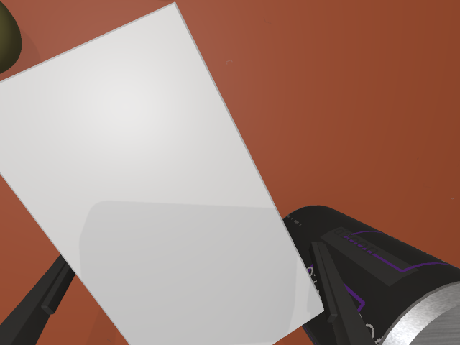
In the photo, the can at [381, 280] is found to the right of the gripper.
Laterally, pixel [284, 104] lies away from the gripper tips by 2 inches to the right.
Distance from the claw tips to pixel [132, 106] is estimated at 2 inches.
